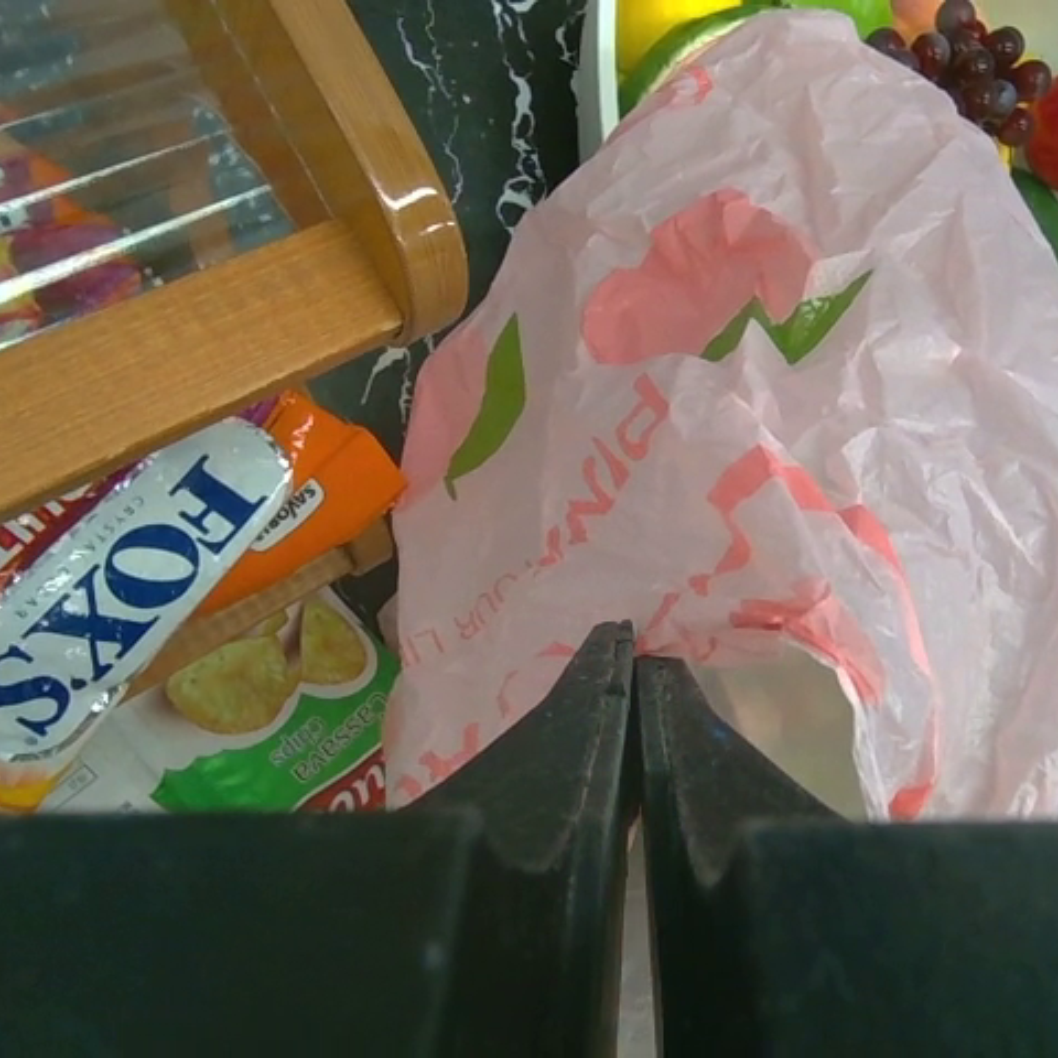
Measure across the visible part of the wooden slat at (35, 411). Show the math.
Physical size ~ 2.0 cm
Edges: (9, 349), (68, 487)
Size in pixels = sqrt((68 - 9)**2 + (487 - 349)**2) = 150 px
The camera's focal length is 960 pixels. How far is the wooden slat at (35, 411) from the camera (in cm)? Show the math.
Distance = focal length * physical size / size in pixels = 960 * 2.0 / 150 = 12.8 cm
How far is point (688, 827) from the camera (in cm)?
7.4
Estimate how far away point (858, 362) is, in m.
0.18
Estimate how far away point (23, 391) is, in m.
0.13
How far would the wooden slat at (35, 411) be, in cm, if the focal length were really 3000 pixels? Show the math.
Distance = focal length * physical size / size in pixels = 3000 * 2.0 / 150 = 40.0 cm
